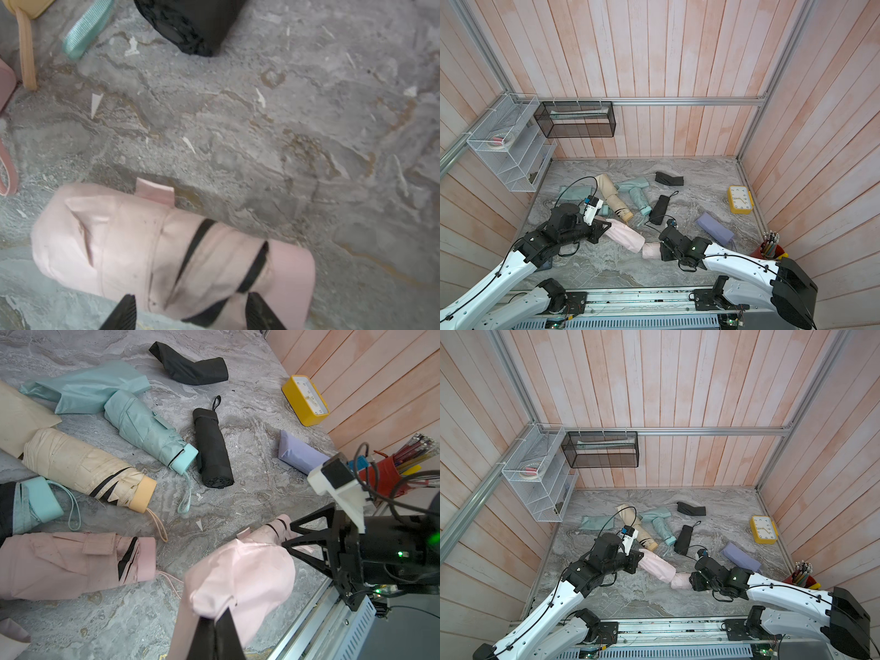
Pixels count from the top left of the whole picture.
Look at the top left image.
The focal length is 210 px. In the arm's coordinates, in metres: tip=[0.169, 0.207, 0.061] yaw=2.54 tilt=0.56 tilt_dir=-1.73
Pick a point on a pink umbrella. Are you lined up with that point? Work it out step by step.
Pink umbrella: at (131, 248)
Where the gripper would land: (200, 295)
Error right in the picture ≈ -0.037 m
Error up in the picture ≈ 0.020 m
Picture right, in the arm's axes = (cos(yaw), sin(yaw)) = (cos(2.54), sin(2.54)) = (-0.824, 0.566)
Picture up, in the arm's axes = (-sin(yaw), cos(yaw)) = (-0.566, -0.824)
Move = error right * picture right + error up * picture up = -0.037 * (-0.824, 0.566) + 0.020 * (-0.566, -0.824) = (0.019, -0.037) m
Goal = tip + move = (0.169, 0.207) + (0.019, -0.037) = (0.188, 0.170) m
Distance to move = sqrt(0.019^2 + (-0.037)^2) = 0.042 m
Lined up (within 0.02 m)? 0.042 >= 0.02, so no
